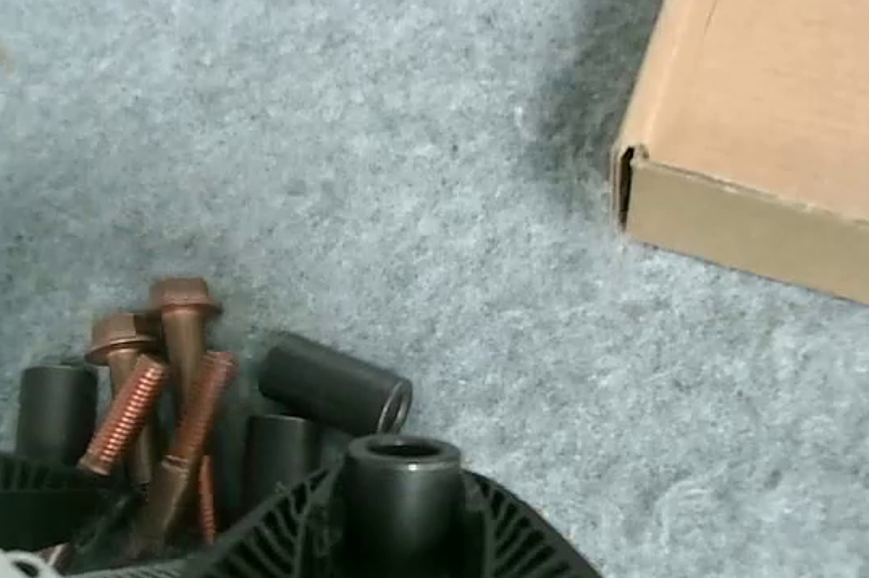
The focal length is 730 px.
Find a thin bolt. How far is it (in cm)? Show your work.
Location: (138, 396)
Edge pixels: (95, 472), (157, 360)
Span in the image = sqrt((157 - 95)**2 + (472 - 360)**2) = 128 px
Actual span ~ 3.0 cm
Depth = focal length * actual span / span in the image = 730 * 3.0 / 128 = 17.1 cm
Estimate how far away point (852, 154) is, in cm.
17.2
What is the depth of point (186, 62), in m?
0.217
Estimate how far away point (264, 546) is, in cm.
10.4
